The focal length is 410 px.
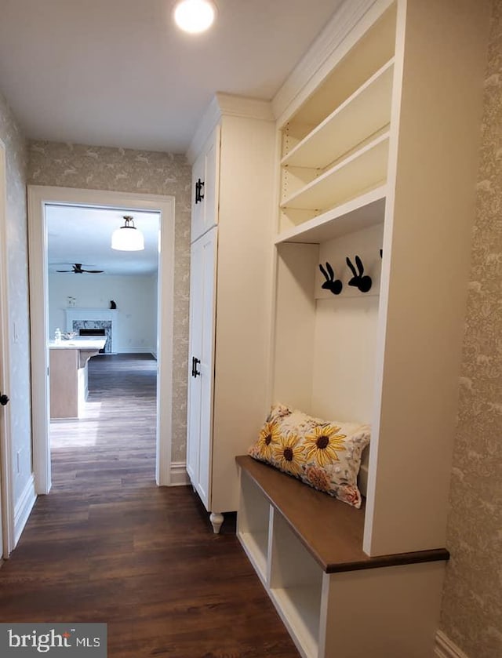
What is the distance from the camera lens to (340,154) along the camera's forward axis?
2.05m

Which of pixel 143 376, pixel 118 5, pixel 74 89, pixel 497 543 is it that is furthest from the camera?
pixel 143 376

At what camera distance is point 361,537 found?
1495 millimetres

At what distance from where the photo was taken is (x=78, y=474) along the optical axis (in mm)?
3258

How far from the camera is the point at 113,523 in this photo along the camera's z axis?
2.55m

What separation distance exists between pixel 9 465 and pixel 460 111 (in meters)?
2.57

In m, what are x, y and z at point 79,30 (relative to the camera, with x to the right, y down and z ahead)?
(-0.68, -1.19, 1.63)

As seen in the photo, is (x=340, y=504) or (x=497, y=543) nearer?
(x=497, y=543)

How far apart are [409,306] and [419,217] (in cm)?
29

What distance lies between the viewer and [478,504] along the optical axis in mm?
1338

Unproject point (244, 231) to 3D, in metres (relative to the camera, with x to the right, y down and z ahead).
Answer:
(-0.04, -0.54, 2.26)

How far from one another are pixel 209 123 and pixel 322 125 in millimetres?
874

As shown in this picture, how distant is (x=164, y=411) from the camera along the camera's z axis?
3043 mm

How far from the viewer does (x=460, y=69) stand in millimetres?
1303

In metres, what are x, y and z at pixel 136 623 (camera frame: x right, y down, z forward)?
(-0.49, 1.26, 1.74)

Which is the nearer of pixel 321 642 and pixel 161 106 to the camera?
pixel 321 642

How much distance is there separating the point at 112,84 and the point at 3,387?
163cm

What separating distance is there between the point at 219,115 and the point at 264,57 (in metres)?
0.45

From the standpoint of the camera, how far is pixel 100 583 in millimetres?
1987

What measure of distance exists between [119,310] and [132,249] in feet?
26.4

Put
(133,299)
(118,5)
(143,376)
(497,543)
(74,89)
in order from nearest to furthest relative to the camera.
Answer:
1. (497,543)
2. (118,5)
3. (74,89)
4. (143,376)
5. (133,299)

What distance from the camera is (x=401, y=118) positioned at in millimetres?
1258

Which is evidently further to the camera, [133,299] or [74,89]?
[133,299]
